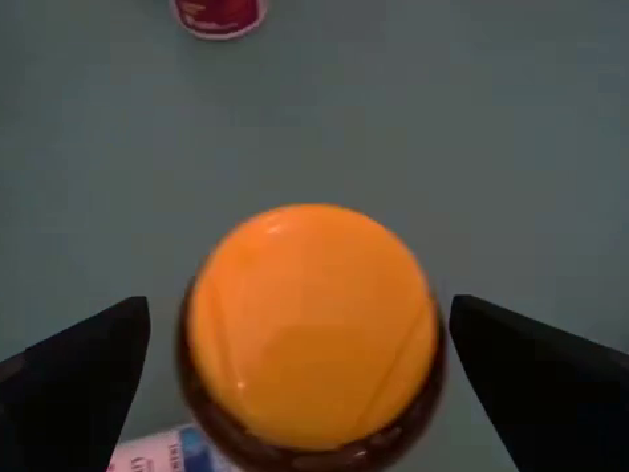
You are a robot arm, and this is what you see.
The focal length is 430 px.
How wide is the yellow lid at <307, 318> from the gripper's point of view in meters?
roughly 0.048 m
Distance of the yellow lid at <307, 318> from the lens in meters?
That's 0.081 m.
